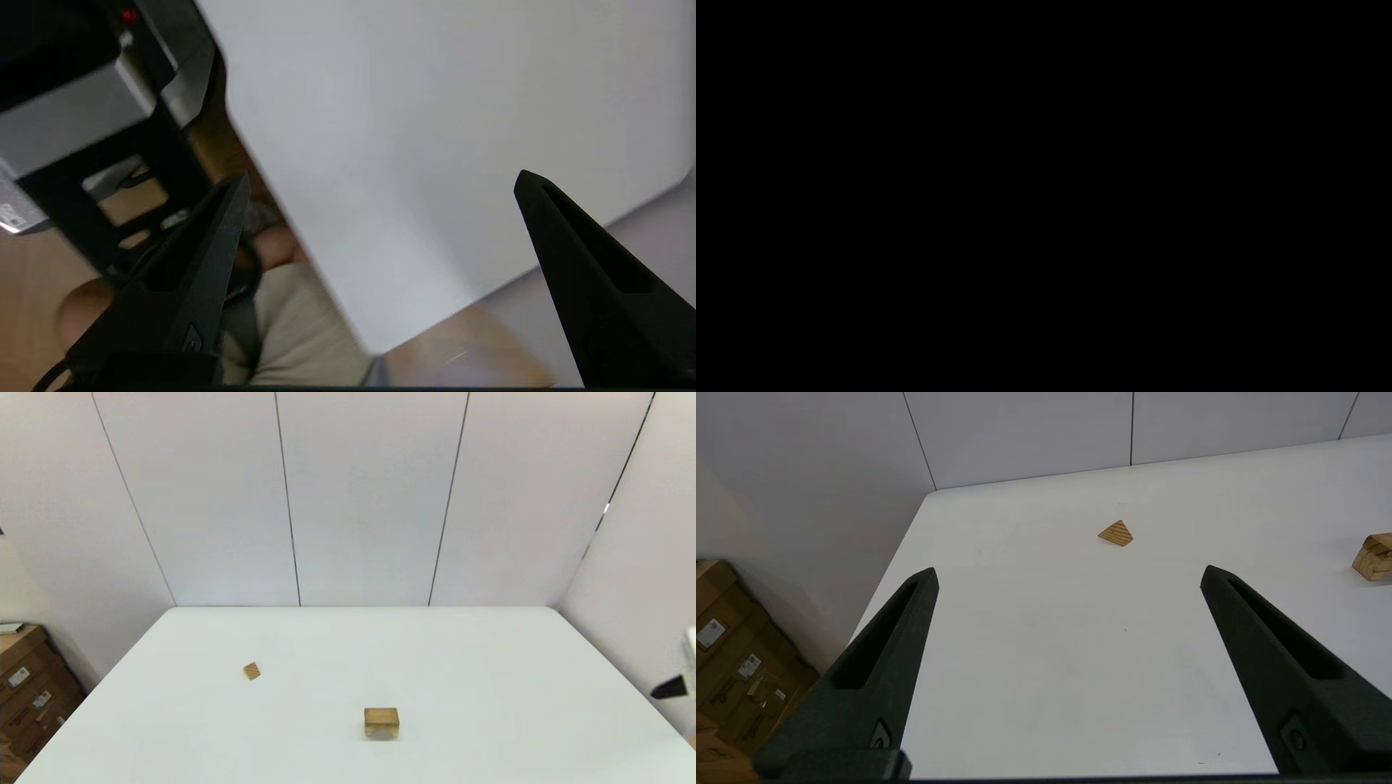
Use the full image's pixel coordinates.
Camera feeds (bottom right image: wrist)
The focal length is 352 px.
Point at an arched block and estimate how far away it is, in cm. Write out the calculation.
Location: (1372, 563)
Edge pixels: (1372, 534), (1372, 580)
Apparent span = 580 - 534 = 46 px
Physical span ≈ 5.1 cm
Depth = focal length * physical span / apparent span = 352 * 5.1 / 46 = 39.0 cm
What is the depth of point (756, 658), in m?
0.982
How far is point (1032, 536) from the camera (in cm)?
54.5
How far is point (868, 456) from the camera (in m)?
0.677
